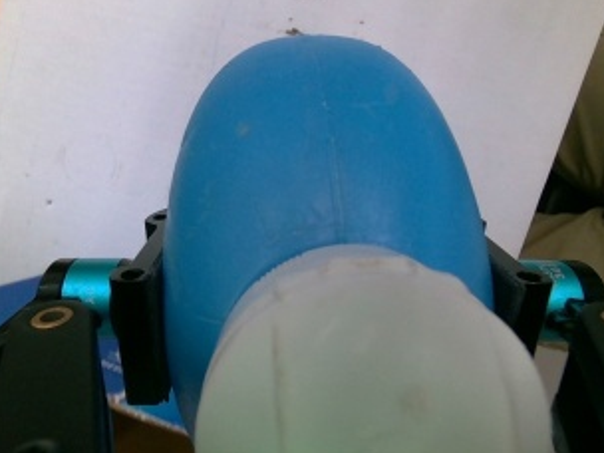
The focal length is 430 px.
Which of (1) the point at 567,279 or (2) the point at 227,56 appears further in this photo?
(2) the point at 227,56

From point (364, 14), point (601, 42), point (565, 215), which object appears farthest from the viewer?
point (565, 215)

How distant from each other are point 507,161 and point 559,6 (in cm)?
13.1

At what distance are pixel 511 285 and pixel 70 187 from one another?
38.6 centimetres

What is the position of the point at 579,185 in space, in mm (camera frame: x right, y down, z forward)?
(348, -51, 565)

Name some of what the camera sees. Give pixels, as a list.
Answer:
- blue bottle [328,177]

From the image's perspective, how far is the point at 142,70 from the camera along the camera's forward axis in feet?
1.217

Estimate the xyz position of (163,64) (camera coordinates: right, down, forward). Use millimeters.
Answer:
(-122, -142, 371)

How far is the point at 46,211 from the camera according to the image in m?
0.381

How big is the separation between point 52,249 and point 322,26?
12.35 inches

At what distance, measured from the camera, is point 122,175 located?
1.240 ft

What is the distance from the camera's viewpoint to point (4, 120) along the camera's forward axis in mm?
376

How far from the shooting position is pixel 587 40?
1.199 ft

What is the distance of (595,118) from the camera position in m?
0.497

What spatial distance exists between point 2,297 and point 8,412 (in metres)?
0.299

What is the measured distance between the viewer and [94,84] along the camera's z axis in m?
0.372

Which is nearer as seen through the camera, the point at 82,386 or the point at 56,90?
the point at 82,386

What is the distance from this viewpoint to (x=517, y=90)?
369 millimetres
